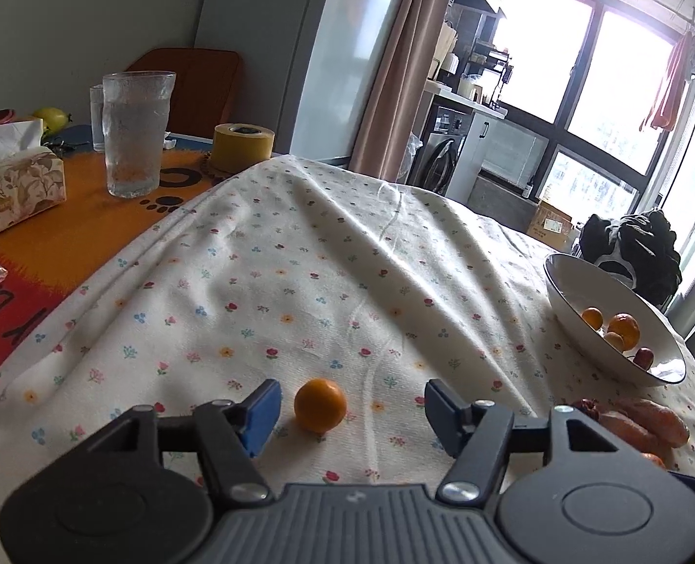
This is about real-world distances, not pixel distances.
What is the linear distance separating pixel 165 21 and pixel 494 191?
97.90 inches

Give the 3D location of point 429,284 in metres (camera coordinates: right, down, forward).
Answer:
(0.071, 0.002, 0.309)

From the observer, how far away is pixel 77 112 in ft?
2.542

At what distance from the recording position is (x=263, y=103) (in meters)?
0.900

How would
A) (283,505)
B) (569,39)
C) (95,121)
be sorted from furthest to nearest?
(569,39) → (95,121) → (283,505)

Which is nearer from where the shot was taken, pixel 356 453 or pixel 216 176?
pixel 356 453

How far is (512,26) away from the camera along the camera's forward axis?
2119mm

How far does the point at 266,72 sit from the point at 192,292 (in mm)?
882

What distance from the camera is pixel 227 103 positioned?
84.8 centimetres

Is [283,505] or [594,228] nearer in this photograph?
[283,505]

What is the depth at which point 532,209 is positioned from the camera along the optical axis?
2442 mm

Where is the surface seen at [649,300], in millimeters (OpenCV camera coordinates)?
(1040, 47, 922)

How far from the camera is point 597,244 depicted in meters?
1.055

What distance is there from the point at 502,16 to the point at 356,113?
195.5 centimetres

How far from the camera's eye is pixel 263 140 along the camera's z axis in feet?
1.373

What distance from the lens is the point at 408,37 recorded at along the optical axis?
98.5 cm

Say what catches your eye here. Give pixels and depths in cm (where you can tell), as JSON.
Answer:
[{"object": "yellow tape roll", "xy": [242, 146], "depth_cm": 40.6}, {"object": "tissue box", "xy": [16, 190]}, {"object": "bowl", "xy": [566, 287]}, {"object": "dark garment", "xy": [631, 251], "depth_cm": 96.0}, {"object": "small orange fruit", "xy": [320, 405], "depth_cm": 15.7}, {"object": "water glass", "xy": [136, 134]}]

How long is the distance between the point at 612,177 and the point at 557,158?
0.466 m
